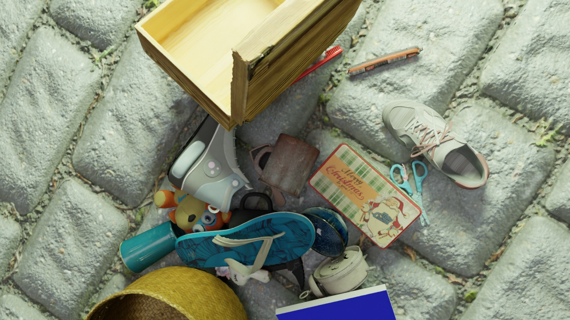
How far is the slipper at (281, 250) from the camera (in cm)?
77.5
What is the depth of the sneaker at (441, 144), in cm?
75.7
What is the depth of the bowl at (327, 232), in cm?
80.6
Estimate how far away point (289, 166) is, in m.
0.76
